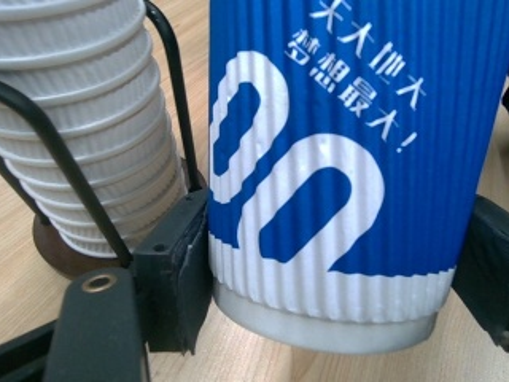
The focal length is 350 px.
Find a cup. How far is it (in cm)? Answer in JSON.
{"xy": [357, 83], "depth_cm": 5.3}
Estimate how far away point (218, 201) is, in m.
0.069
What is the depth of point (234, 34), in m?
0.057
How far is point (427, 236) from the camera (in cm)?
6.3
